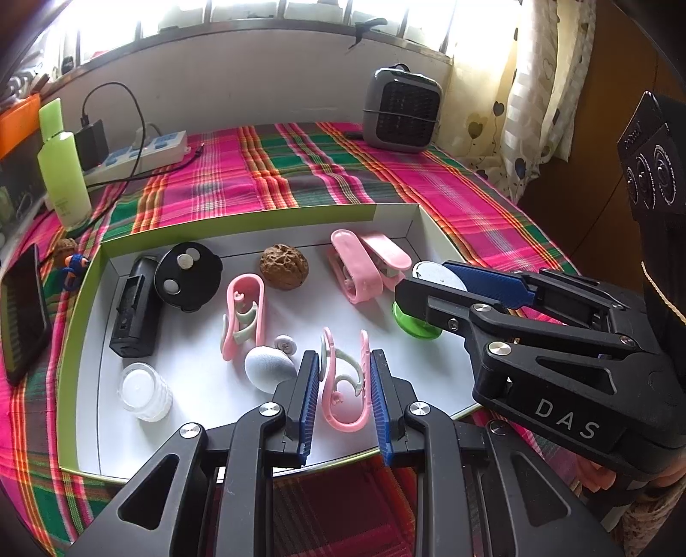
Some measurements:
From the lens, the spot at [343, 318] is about 158 mm away.
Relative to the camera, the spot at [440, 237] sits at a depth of 174 mm.
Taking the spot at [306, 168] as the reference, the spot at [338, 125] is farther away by 145 mm.
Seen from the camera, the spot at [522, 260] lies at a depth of 235 mm.
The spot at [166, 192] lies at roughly 216 mm from the camera.
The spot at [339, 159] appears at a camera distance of 311 mm.
